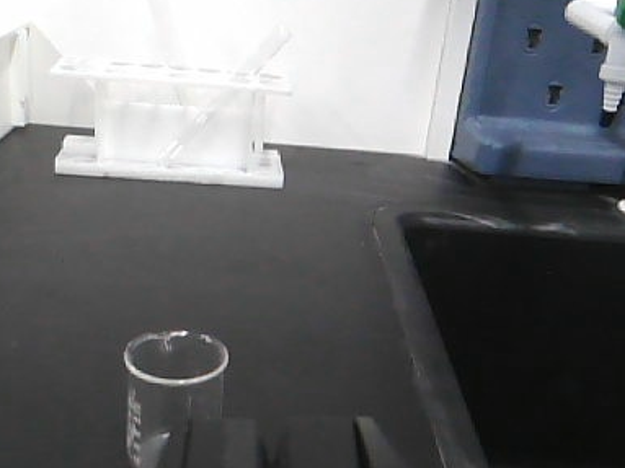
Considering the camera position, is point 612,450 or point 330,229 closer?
point 330,229

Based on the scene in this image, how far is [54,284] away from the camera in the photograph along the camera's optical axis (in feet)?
1.791

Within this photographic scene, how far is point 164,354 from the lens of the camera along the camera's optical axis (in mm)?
386

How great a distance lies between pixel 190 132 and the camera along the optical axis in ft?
2.550

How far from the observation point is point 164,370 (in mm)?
387

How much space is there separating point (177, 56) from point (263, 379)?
1.680 feet

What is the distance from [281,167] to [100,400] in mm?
414

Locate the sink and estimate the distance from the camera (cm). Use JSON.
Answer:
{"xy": [599, 339], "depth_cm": 77.7}

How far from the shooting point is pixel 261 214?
27.96 inches

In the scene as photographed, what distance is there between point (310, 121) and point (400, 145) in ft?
0.347

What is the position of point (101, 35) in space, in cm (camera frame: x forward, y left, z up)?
(87.3, 22.7, 21.5)

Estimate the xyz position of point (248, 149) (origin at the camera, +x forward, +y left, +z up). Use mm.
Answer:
(788, 62, 83)

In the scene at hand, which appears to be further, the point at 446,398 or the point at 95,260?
the point at 95,260

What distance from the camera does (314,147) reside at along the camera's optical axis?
92.1cm

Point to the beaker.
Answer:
(172, 388)

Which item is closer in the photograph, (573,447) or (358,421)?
(358,421)

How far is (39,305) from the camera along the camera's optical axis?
515mm

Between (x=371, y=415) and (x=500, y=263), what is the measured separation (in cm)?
34.8

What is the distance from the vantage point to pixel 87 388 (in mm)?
435
